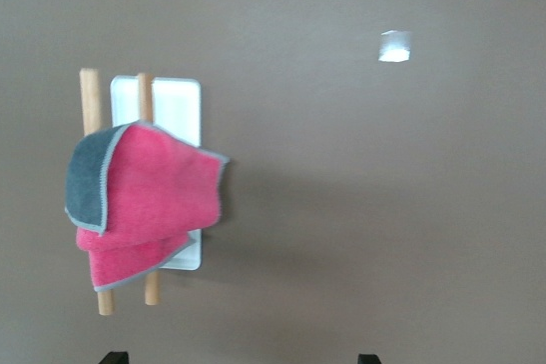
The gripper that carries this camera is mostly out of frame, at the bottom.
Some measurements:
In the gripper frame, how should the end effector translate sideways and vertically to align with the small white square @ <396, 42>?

To center the small white square @ <396, 42> on the tool axis, the gripper moves 152 mm right and 230 mm up.

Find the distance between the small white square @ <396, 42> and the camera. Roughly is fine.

By my estimate, the small white square @ <396, 42> is 430 mm from the camera.

